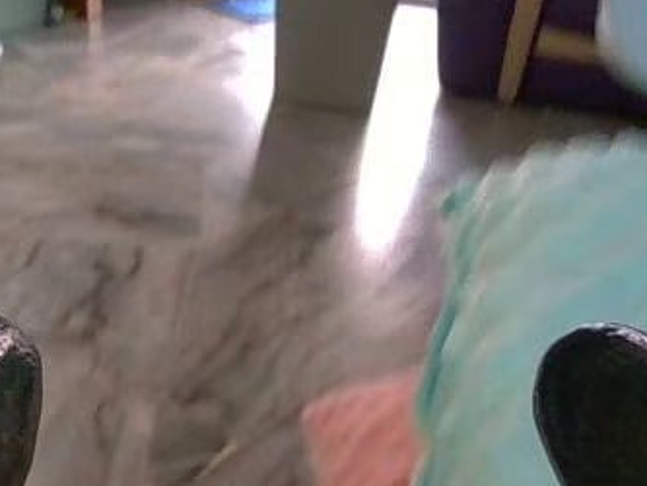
> How far from the camera would you say the spot at (129, 238) is?
~48.0 in
> How much distance separates the camera from the spot at (102, 275)?
~43.8 in
> How far from the spot at (216, 444) is the spot at (90, 240)?
~19.3 in
> Please tell me the depth of the spot at (628, 302) as seen from the camera.
~7.8 in
